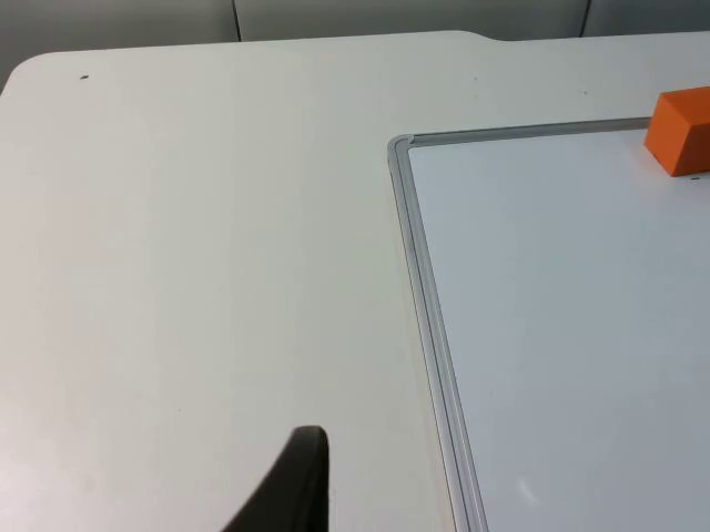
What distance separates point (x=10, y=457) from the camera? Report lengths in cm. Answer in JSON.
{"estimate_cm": 41.8}
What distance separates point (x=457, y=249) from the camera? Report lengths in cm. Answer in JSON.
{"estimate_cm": 51.7}
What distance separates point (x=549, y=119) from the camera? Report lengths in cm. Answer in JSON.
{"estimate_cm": 63.2}
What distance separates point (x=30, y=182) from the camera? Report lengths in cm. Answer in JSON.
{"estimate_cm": 58.8}
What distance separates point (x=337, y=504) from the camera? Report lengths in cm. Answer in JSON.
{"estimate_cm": 39.3}
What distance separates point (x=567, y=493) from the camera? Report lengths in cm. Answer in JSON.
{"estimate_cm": 39.0}
